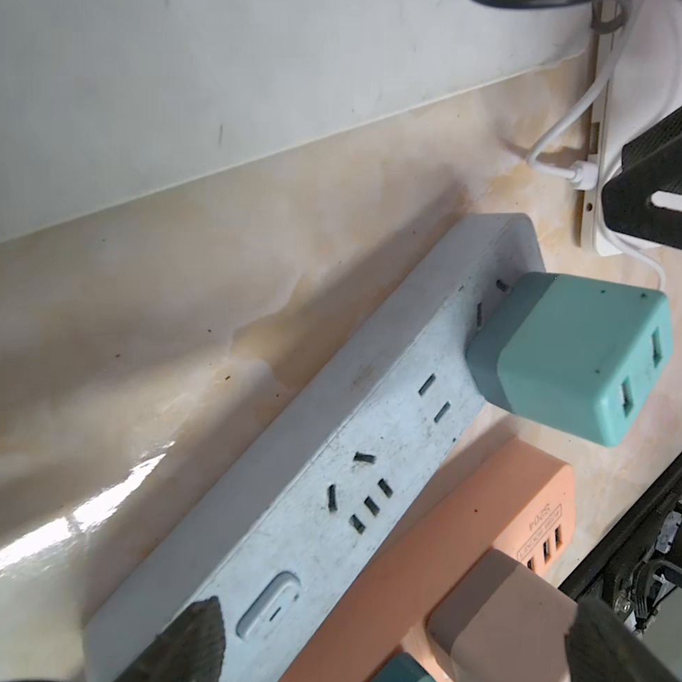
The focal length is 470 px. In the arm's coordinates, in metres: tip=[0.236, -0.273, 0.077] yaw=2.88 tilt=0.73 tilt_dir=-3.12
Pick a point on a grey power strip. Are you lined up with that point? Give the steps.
Grey power strip: at (331, 463)
Where the gripper would land if lowered vertically: (296, 541)
Gap right in the picture ≈ 0.011 m
Gap up in the picture ≈ 0.017 m
Picture right, in the arm's axes = (cos(yaw), sin(yaw)) = (cos(2.88), sin(2.88)) = (-0.966, 0.259)
Picture up, in the arm's axes = (-sin(yaw), cos(yaw)) = (-0.259, -0.966)
Move = gap right · picture right + gap up · picture up = 0.011 · (-0.966, 0.259) + 0.017 · (-0.259, -0.966) = (-0.015, -0.014) m
Target = tip + move = (0.236, -0.273) + (-0.015, -0.014) = (0.221, -0.287) m
Length of the move = √((-0.015)² + (-0.014)²) = 0.021 m
Lined up (within 0.02 m)? 0.021 ≥ 0.02, so no
